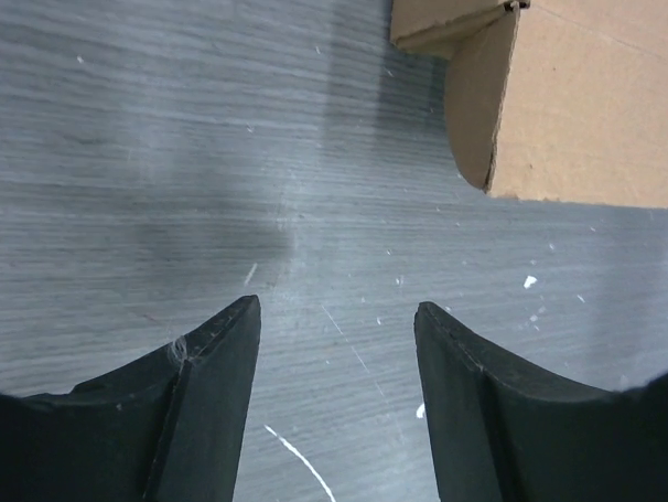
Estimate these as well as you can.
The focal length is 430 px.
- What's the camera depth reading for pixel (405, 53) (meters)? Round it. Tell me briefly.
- It's roughly 0.19m from the lens.
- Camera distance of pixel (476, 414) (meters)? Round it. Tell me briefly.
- It's roughly 0.08m from the lens.
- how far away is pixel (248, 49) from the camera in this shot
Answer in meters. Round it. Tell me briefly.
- I'd estimate 0.16m.
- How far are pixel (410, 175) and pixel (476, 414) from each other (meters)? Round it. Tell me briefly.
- approx 0.14m
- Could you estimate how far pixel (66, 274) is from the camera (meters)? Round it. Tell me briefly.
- I'd estimate 0.15m.
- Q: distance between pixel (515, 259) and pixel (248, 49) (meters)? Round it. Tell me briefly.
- Estimated: 0.19m.
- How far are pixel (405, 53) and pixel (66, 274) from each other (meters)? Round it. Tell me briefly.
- Around 0.16m, point to point.
